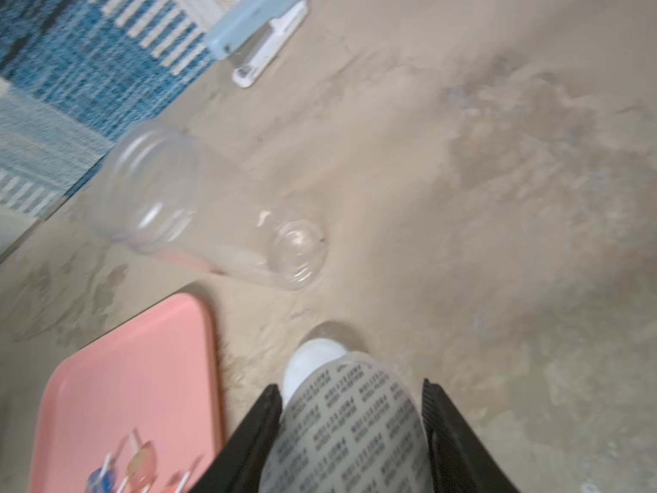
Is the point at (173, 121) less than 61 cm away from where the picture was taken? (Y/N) Y
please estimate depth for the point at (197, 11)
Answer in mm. Looks like 369 mm.
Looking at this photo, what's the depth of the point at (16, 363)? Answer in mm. Maybe 397 mm.
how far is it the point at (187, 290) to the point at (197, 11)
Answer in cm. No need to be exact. Around 32 cm.
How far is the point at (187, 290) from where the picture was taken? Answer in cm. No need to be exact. The camera is 28 cm from the point at (187, 290).
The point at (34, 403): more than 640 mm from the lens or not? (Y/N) N
